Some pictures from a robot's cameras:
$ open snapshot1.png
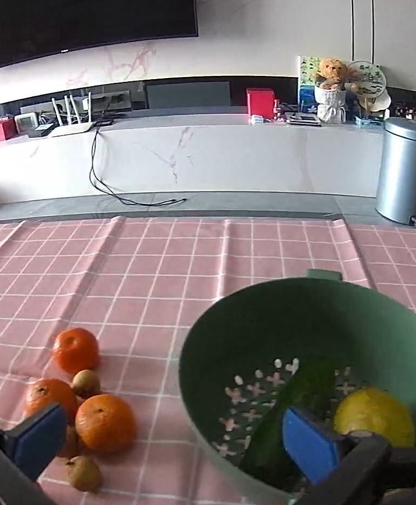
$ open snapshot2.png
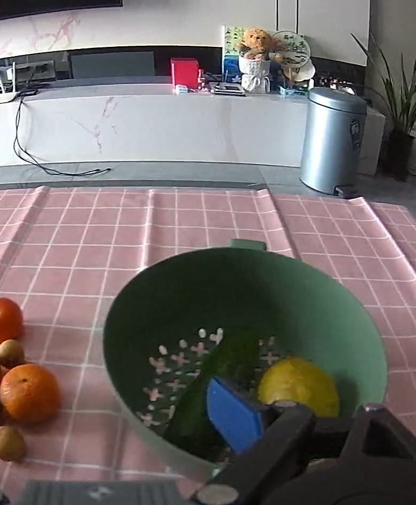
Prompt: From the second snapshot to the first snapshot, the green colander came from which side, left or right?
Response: Left.

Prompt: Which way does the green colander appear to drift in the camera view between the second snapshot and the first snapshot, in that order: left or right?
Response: Right.

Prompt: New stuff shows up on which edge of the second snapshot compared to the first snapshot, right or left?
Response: Right.

